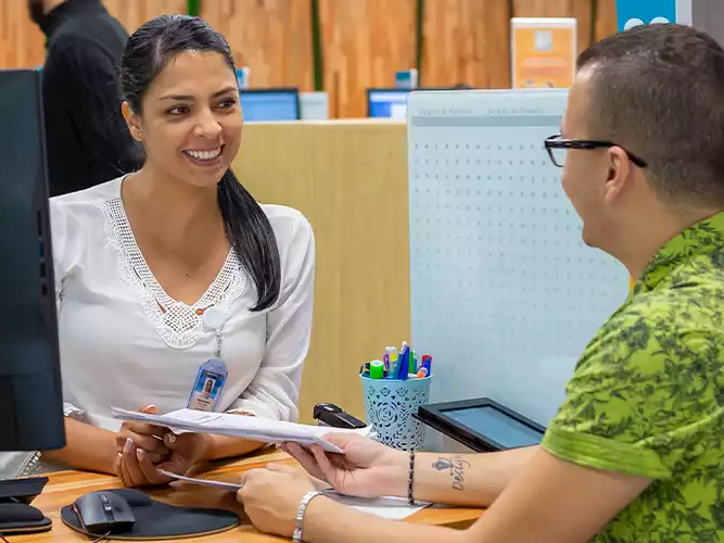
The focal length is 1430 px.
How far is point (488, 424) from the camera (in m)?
2.06
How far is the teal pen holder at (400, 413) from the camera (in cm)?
210.0
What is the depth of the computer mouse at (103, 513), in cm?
168.6
